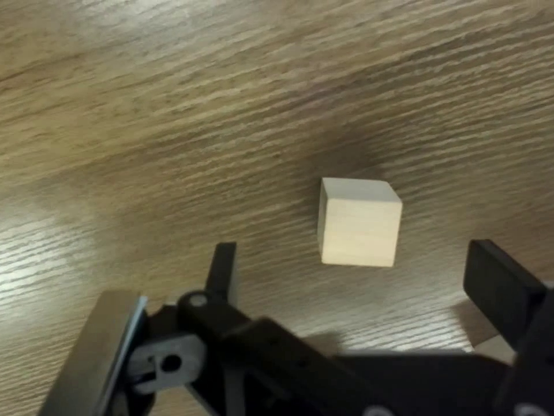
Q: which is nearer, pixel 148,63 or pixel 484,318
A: pixel 148,63
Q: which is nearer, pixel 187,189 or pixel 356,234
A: pixel 356,234
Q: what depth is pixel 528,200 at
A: 19.9 centimetres
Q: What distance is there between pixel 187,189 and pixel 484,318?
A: 16.6 centimetres
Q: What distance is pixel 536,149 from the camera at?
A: 19.1 centimetres
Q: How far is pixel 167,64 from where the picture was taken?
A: 18.8 centimetres
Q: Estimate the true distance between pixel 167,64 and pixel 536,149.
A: 17.1 centimetres
